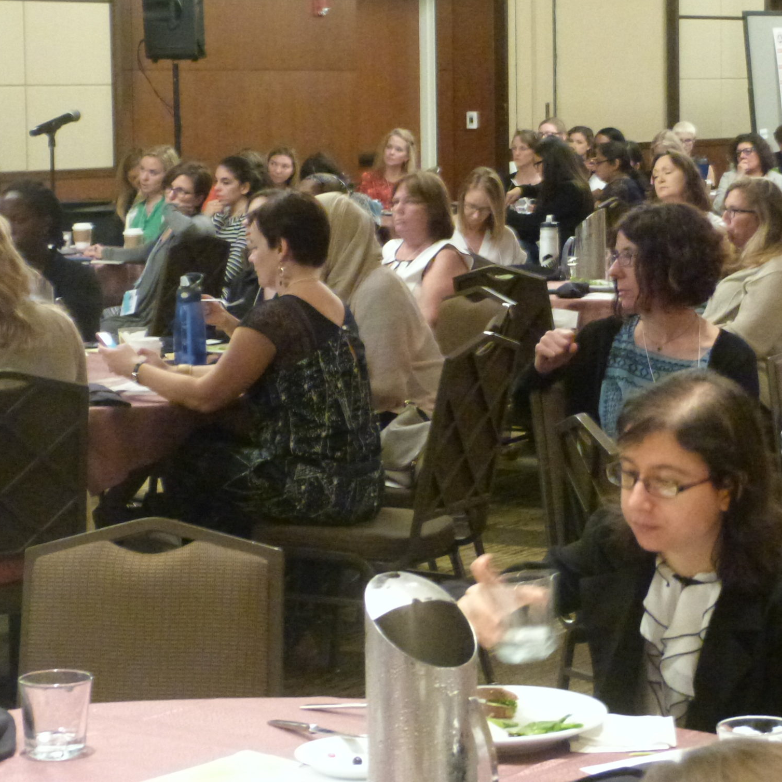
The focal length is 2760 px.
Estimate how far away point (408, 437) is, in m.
7.572
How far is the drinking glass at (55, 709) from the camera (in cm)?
342.1
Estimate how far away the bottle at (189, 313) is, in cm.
797.6
